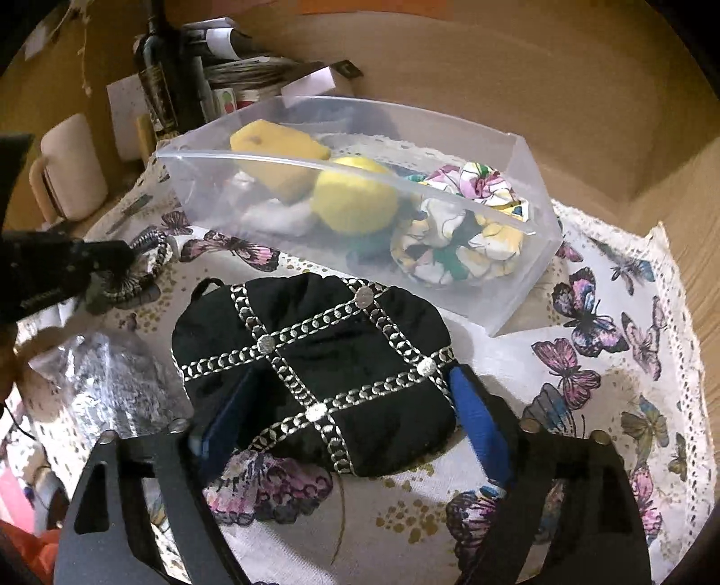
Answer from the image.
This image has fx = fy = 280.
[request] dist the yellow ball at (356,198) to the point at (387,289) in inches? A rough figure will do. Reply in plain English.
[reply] As the crow flies, the yellow ball at (356,198) to the point at (387,289) is 2 inches.
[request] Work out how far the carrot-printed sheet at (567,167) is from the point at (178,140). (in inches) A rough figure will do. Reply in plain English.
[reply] I can't tell, because I don't see any carrot-printed sheet.
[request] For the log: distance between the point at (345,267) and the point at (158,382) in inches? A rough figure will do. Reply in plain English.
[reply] Measured in 3D, the distance from the point at (345,267) to the point at (158,382) is 5 inches.
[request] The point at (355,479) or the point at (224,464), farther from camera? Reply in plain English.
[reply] In terms of distance to the camera, between the point at (355,479) and the point at (224,464) the larger belongs to the point at (355,479).
